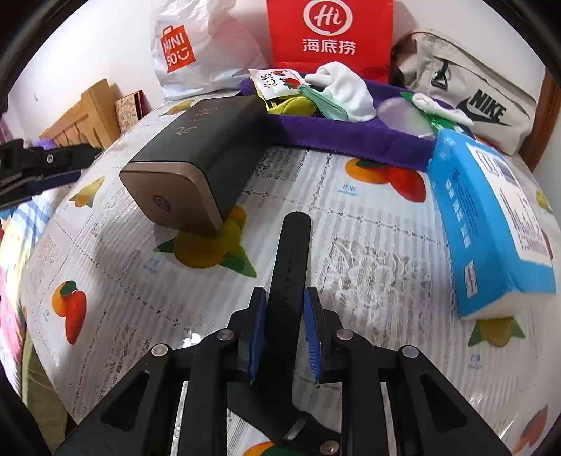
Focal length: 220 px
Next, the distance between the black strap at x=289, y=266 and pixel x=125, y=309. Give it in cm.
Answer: 12.9
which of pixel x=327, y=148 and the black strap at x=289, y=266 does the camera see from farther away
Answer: pixel x=327, y=148
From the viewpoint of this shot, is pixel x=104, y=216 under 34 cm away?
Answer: yes
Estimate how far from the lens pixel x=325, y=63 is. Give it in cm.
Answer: 29.7
